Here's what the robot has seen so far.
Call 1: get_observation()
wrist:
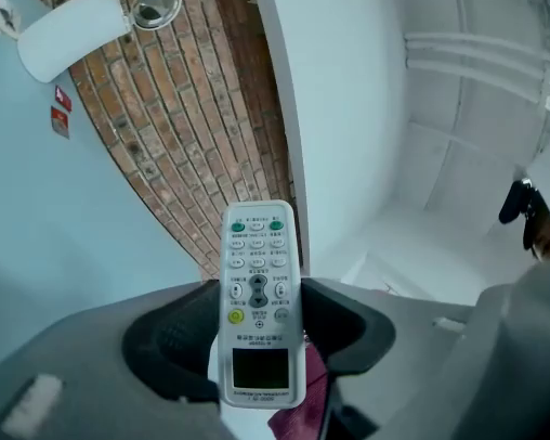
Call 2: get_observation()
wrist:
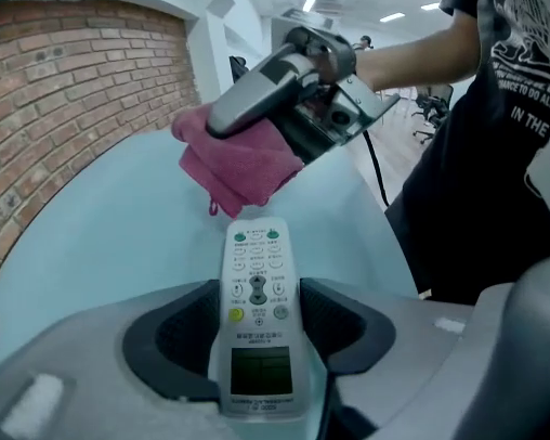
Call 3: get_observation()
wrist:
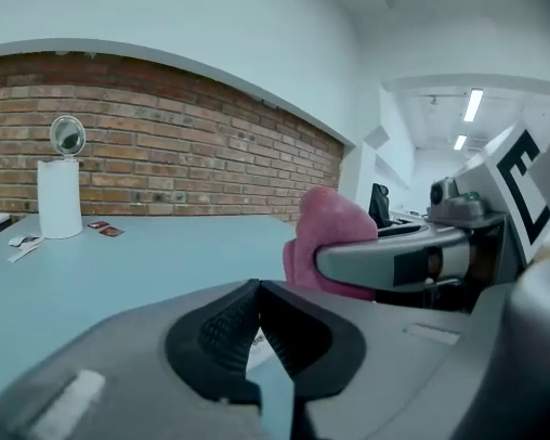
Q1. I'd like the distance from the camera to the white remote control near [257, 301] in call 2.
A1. about 9.3cm

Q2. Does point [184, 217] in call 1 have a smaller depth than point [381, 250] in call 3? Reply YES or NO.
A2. NO

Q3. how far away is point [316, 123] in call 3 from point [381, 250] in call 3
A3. about 116.0cm

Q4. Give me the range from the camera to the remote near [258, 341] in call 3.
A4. about 20.5cm

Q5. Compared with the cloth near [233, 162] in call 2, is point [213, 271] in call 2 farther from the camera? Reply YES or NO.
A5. YES

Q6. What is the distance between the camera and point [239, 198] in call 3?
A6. about 87.2cm

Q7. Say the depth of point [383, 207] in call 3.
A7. about 201.4cm

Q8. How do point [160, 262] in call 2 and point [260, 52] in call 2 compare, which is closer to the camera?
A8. point [160, 262] in call 2

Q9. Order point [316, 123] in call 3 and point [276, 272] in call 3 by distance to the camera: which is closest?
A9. point [276, 272] in call 3

